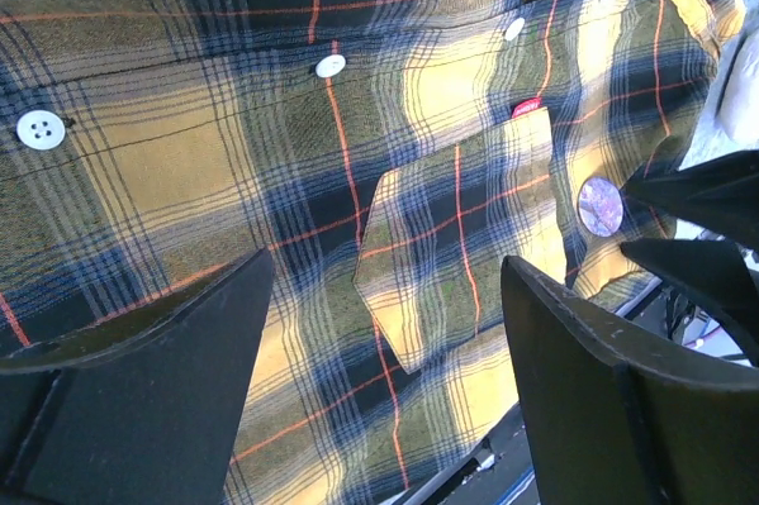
If the robot picked up the white button near (41, 130), would it need to carry it left or right to reach the garment near (170, 24)?
[1] right
[2] left
[1] right

For the white button near (41, 130) to reach the garment near (170, 24), which vertical direction in the image does it need to move?
[1] down
[2] up
[2] up

